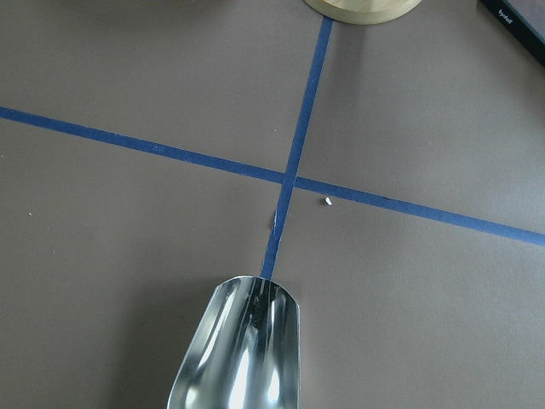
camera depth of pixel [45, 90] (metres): 0.36
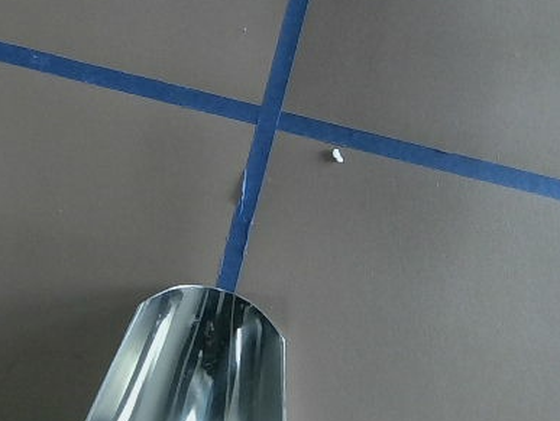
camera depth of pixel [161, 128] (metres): 0.33
